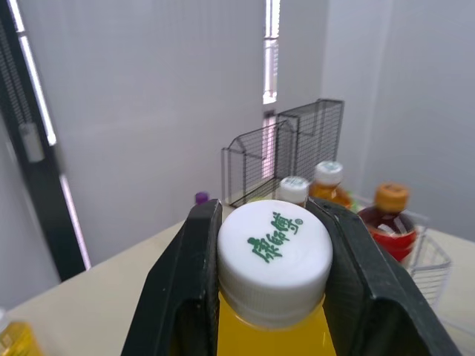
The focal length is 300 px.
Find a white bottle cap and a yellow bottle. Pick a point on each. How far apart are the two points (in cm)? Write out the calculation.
White bottle cap: pixel (276, 251), depth ≈ 7.4 cm
Yellow bottle: pixel (17, 337), depth ≈ 36.3 cm
Difference across the image ≈ 33.5 cm
Depth difference = 36.3 - 7.4 = 28.9 cm
Distance = √(difference across the image² + depth difference²) = √(33.5² + 28.9²) = 44.2 cm
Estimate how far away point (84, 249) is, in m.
0.79
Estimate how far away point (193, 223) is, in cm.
7.7
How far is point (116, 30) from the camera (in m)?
0.70
